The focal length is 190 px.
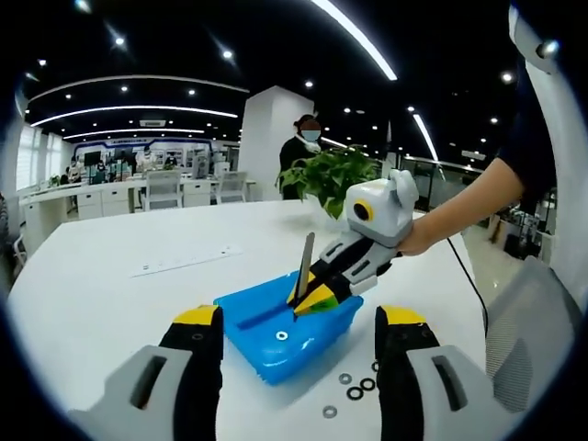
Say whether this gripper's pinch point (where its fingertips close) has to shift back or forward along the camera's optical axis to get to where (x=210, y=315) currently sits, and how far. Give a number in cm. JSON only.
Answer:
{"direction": "back", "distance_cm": 2.9}

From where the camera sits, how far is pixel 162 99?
124.82 inches

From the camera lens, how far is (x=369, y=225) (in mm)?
210

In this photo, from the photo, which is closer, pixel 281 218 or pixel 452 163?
pixel 281 218

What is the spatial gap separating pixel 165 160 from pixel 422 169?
736.6 cm

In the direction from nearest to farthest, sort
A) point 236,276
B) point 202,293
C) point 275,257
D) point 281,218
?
point 202,293, point 236,276, point 275,257, point 281,218

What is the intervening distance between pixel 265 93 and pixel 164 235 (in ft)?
11.92

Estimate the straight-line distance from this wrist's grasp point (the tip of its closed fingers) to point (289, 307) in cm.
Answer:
19.1

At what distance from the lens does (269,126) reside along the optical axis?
121.25 inches

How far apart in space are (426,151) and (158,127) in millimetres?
7931

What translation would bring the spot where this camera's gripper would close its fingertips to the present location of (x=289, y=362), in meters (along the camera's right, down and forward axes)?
(-0.012, 0.075, 0.033)

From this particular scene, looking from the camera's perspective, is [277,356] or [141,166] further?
[141,166]

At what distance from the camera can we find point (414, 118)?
3285 mm

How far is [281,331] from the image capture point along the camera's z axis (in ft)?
0.77

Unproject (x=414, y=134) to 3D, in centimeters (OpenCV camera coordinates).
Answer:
(312.5, -231.7, 415.3)

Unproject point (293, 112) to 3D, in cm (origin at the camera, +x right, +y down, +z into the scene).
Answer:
(-9.2, -207.5, 330.9)

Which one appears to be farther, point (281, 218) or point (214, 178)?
point (214, 178)

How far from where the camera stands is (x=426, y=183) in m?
4.58

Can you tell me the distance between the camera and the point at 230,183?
2761mm

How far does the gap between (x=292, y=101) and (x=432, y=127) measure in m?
3.35

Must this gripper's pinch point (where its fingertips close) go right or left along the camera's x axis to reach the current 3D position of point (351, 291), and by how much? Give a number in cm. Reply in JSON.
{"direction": "right", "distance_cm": 5.3}

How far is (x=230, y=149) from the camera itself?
536.3 cm

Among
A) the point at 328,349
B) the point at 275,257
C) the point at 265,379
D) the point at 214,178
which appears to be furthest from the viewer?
the point at 214,178

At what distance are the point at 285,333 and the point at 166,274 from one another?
0.27 m

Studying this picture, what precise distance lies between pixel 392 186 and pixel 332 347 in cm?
21.5

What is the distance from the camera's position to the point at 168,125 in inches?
170.26

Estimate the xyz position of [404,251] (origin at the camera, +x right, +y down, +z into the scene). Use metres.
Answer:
(0.139, 0.040, 0.224)
